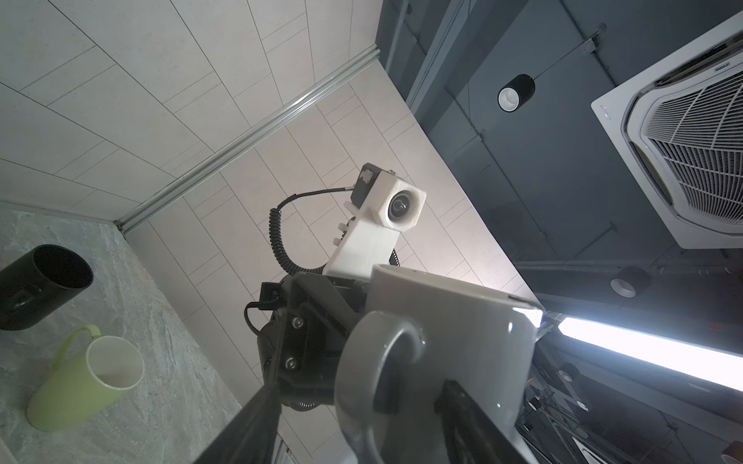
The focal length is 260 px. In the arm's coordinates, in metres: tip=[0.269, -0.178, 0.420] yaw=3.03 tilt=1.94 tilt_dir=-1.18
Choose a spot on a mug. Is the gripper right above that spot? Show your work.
Mug: at (450, 327)
Going straight down, the gripper lands at: (356, 397)
Gap right in the picture ≈ 0.003 m
Gap up in the picture ≈ -0.006 m (measured in the arm's xy plane; from this camera angle, the point appears above the landing spot)
Picture right, in the arm's axes = (cos(yaw), sin(yaw)) = (cos(3.03), sin(3.03)) = (-0.994, 0.111)
Picture up, in the arm's axes = (-sin(yaw), cos(yaw)) = (-0.111, -0.994)
Move = gap right × picture right + gap up × picture up = 0.003 × (-0.994, 0.111) + (-0.006) × (-0.111, -0.994) = (-0.002, 0.006) m
Target = tip + move = (0.269, -0.178) + (-0.002, 0.006) = (0.267, -0.172) m
Length of the move = √((-0.002)² + 0.006²) = 0.006 m
Lined up (within 0.02 m)? 0.006 < 0.02, so yes
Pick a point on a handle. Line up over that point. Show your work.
Handle: at (380, 327)
Going straight down, the gripper lands at: (356, 397)
Gap right in the picture ≈ -0.014 m (measured in the arm's xy plane; from this camera angle, the point appears right of the landing spot)
Gap up in the picture ≈ -0.011 m (measured in the arm's xy plane; from this camera angle, the point appears above the landing spot)
Picture right, in the arm's axes = (cos(yaw), sin(yaw)) = (cos(3.03), sin(3.03)) = (-0.994, 0.111)
Picture up, in the arm's axes = (-sin(yaw), cos(yaw)) = (-0.111, -0.994)
Move = gap right × picture right + gap up × picture up = -0.014 × (-0.994, 0.111) + (-0.011) × (-0.111, -0.994) = (0.015, 0.009) m
Target = tip + move = (0.269, -0.178) + (0.015, 0.009) = (0.284, -0.169) m
Length of the move = √(0.015² + 0.009²) = 0.017 m
Lined up before moving (within 0.02 m)? 0.017 < 0.02, so yes
